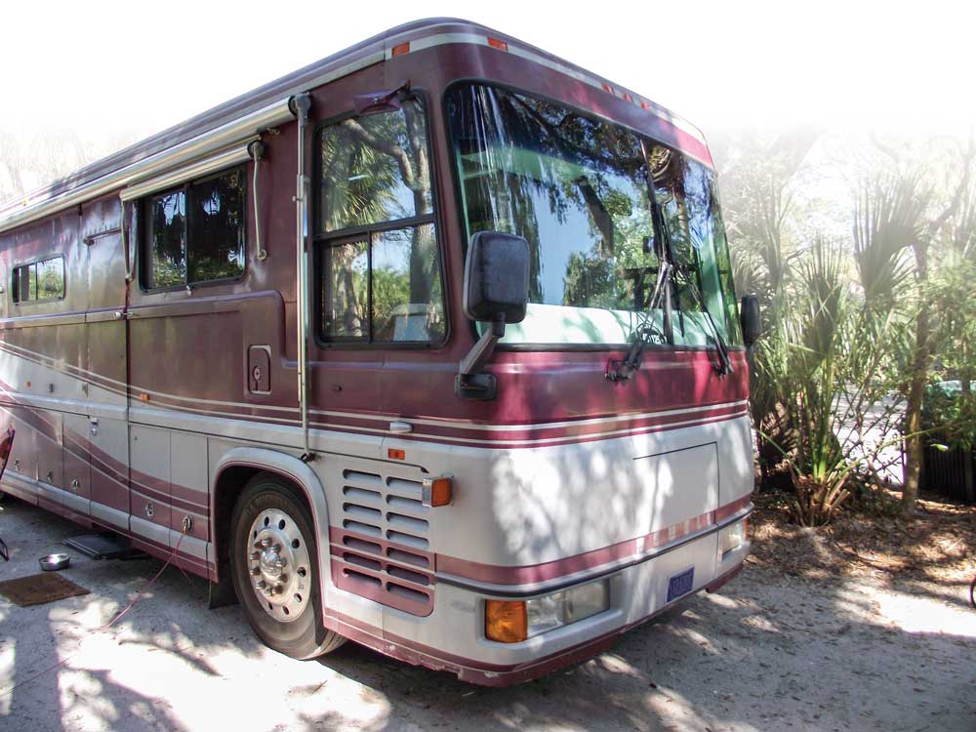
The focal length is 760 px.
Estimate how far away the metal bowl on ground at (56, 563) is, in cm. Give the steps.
Edges: (39, 563), (71, 559)
Physical span: about 24.2 cm
Span in the image = sqrt((71 - 39)^2 + (563 - 559)^2) = 32 px
Distance = focal length * physical span / span in the image = 760 * 24.2 / 32 = 574.8 cm
